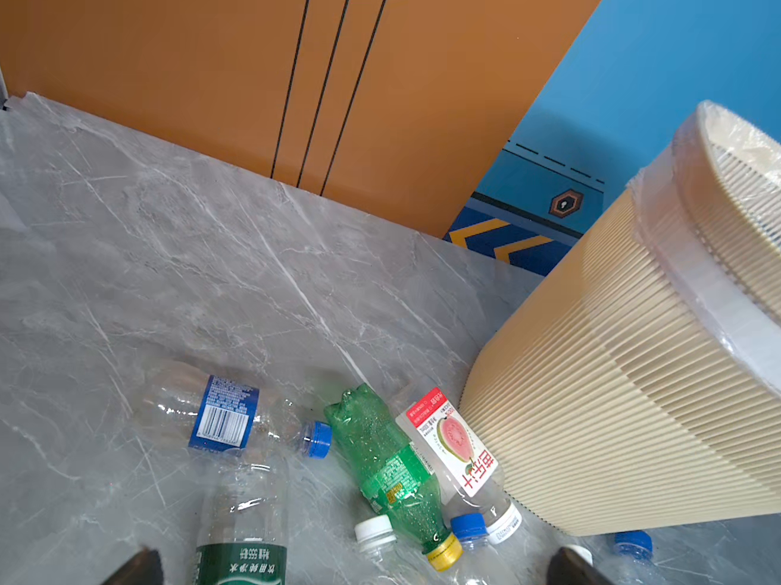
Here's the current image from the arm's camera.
[request] A person stands in front of the camera, facing it. Which of their hands, left or right, is nearer to the cream slatted bin at (x=603, y=396)?
[reply] left
[request] Which side of the cream slatted bin at (x=603, y=396) would you tap to send it toward the middle of the picture, left or right?
[reply] right
